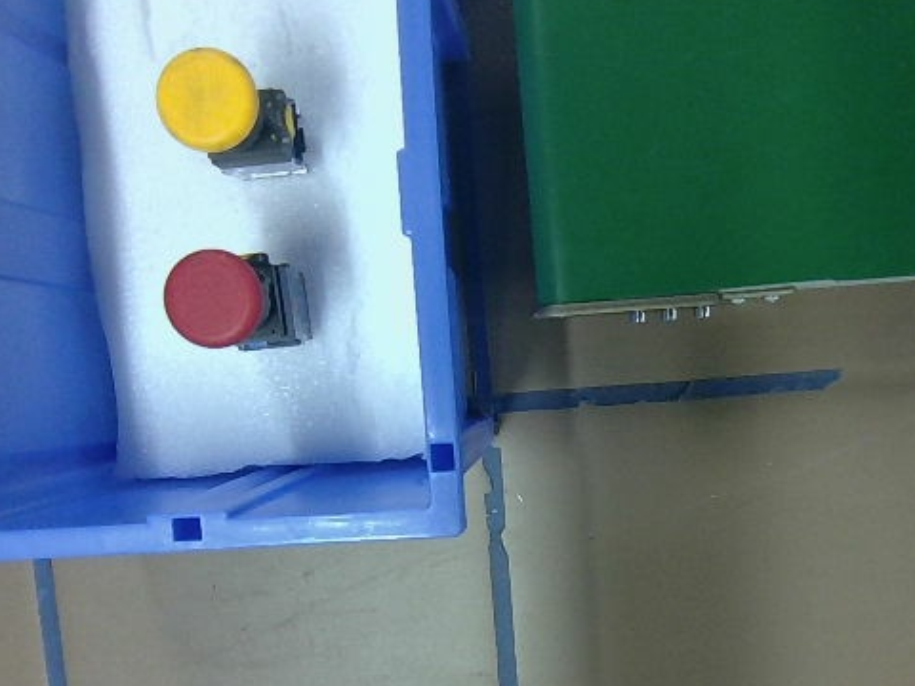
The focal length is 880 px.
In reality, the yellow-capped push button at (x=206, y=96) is 0.04 m wide.
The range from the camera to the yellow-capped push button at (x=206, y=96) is 0.34 m.
